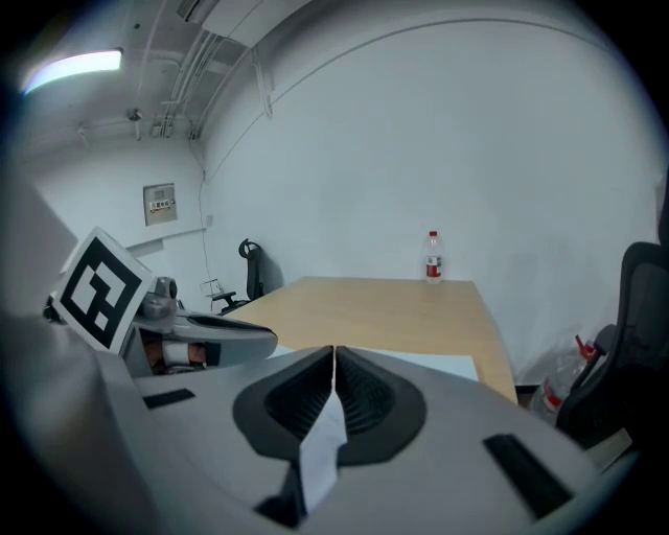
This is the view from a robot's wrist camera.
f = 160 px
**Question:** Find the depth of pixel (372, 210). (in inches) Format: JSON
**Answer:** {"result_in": 29.1}

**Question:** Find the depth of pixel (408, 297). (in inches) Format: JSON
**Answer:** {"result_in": 22.7}

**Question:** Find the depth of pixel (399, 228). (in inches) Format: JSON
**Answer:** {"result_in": 27.5}

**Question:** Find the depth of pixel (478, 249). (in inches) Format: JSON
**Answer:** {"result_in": 21.1}

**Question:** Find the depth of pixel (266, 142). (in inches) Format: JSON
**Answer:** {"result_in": 38.0}

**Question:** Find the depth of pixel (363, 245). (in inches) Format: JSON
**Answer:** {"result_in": 32.3}

